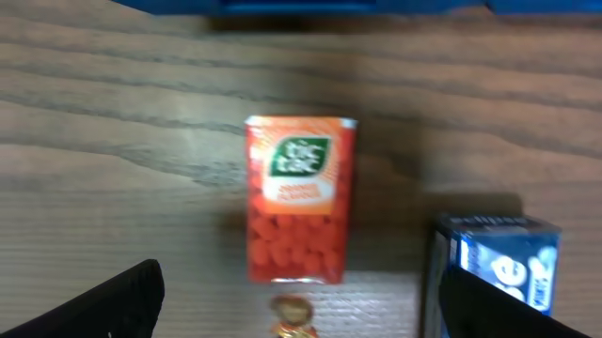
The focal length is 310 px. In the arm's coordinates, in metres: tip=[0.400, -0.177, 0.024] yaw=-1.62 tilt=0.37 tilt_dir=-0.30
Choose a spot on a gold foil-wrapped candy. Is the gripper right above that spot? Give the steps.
Gold foil-wrapped candy: pixel (293, 314)
Spot straight below the gripper: (294, 257)
Offset right in the picture: about 0.000 m
Offset up in the picture: about -0.031 m
Picture right, in the arm's axes = (cos(yaw), sin(yaw)) = (cos(-1.62), sin(-1.62)) = (-0.049, -0.999)
Picture up, in the arm's axes = (-sin(yaw), cos(yaw)) = (0.999, -0.049)
Move = offset right * picture right + offset up * picture up = 0.000 * (-0.049, -0.999) + (-0.031) * (0.999, -0.049) = (-0.031, 0.002) m
Goal = tip + move = (0.400, -0.177) + (-0.031, 0.002) = (0.369, -0.175) m
Length of the move = sqrt((-0.031)^2 + 0.002^2) = 0.031 m
Lined up (within 0.02 m)? 0.031 >= 0.02, so no
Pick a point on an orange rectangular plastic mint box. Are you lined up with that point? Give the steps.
Orange rectangular plastic mint box: pixel (299, 198)
Spot straight below the gripper: (294, 257)
Offset right in the picture: about 0.001 m
Offset up in the picture: about 0.024 m
Picture right, in the arm's axes = (cos(yaw), sin(yaw)) = (cos(-1.62), sin(-1.62)) = (-0.049, -0.999)
Picture up, in the arm's axes = (-sin(yaw), cos(yaw)) = (0.999, -0.049)
Move = offset right * picture right + offset up * picture up = 0.001 * (-0.049, -0.999) + 0.024 * (0.999, -0.049) = (0.024, -0.002) m
Goal = tip + move = (0.400, -0.177) + (0.024, -0.002) = (0.424, -0.179) m
Length of the move = sqrt(0.024^2 + (-0.002)^2) = 0.024 m
Lined up (within 0.02 m)? 0.024 >= 0.02, so no
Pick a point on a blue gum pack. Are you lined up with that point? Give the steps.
Blue gum pack: pixel (503, 263)
Spot straight below the gripper: (294, 257)
Offset right in the picture: about 0.072 m
Offset up in the picture: about 0.004 m
Picture right, in the arm's axes = (cos(yaw), sin(yaw)) = (cos(-1.62), sin(-1.62)) = (-0.049, -0.999)
Picture up, in the arm's axes = (-sin(yaw), cos(yaw)) = (0.999, -0.049)
Move = offset right * picture right + offset up * picture up = 0.072 * (-0.049, -0.999) + 0.004 * (0.999, -0.049) = (0.000, -0.072) m
Goal = tip + move = (0.400, -0.177) + (0.000, -0.072) = (0.400, -0.249) m
Length of the move = sqrt(0.000^2 + (-0.072)^2) = 0.072 m
Lined up (within 0.02 m)? 0.072 >= 0.02, so no
